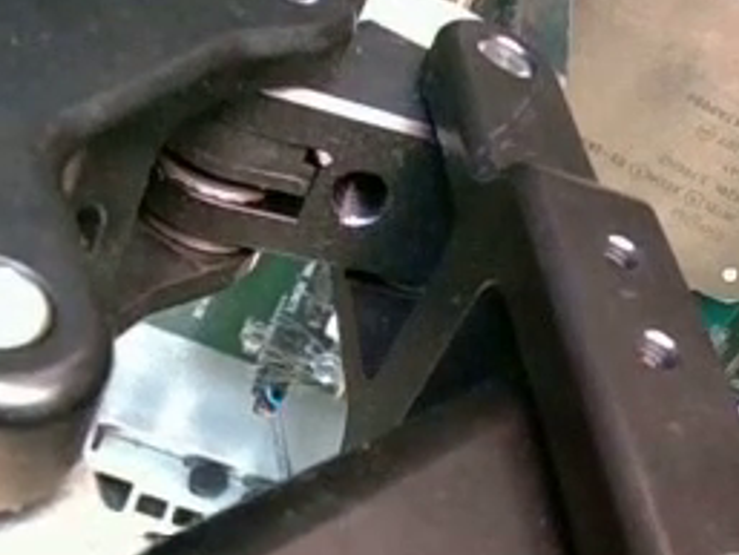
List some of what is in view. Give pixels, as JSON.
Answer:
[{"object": "cpu", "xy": [728, 27]}]

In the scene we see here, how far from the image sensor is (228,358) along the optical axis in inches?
9.51

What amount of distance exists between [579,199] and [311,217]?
34mm

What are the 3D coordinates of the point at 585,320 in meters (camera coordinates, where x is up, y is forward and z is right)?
(-0.003, 0.084, 0.016)

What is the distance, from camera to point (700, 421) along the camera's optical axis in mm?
79

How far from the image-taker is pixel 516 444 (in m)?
0.082

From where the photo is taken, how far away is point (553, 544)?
0.075 meters

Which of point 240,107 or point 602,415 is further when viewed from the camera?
point 240,107

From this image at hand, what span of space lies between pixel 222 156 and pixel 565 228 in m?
0.040

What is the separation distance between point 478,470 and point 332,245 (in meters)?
0.050

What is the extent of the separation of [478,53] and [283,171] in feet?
0.078

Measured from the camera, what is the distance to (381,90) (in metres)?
0.122

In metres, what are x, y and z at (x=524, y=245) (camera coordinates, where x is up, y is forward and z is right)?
(0.003, 0.094, 0.013)

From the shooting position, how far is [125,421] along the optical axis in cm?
25.4

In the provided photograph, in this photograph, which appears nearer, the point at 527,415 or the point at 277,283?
the point at 527,415

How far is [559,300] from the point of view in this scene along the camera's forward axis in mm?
87

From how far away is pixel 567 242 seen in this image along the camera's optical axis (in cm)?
9.2

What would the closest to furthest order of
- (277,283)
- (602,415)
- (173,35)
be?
(602,415)
(173,35)
(277,283)
